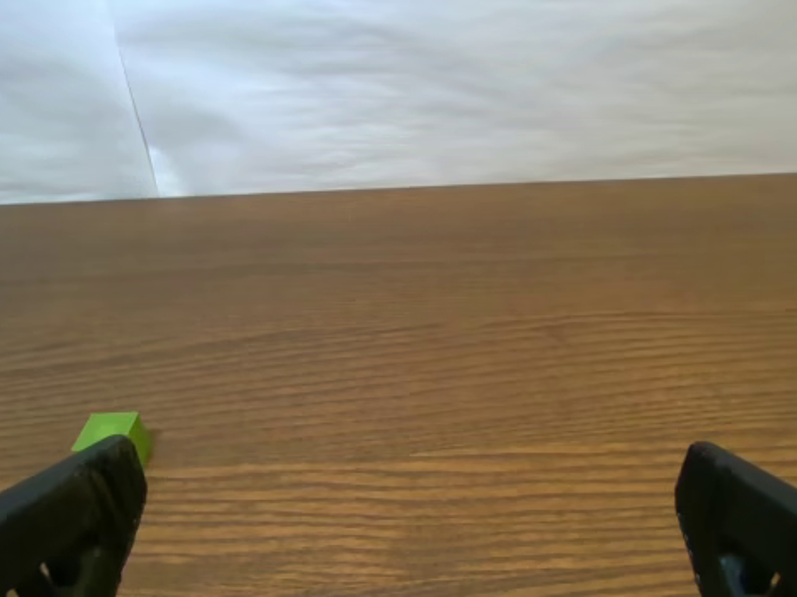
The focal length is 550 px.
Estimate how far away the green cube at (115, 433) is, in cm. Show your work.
True span ≈ 3.5 cm
Endpoints: (84, 427), (149, 441)
Span in pixels = √((149 - 84)² + (441 - 427)²) = 66 px
Distance from the camera = focal length × true span / span in pixels = 550 × 3.5 / 66 = 29.2 cm
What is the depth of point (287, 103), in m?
0.577
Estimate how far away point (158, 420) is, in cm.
34.1
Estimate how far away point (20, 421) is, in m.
0.342
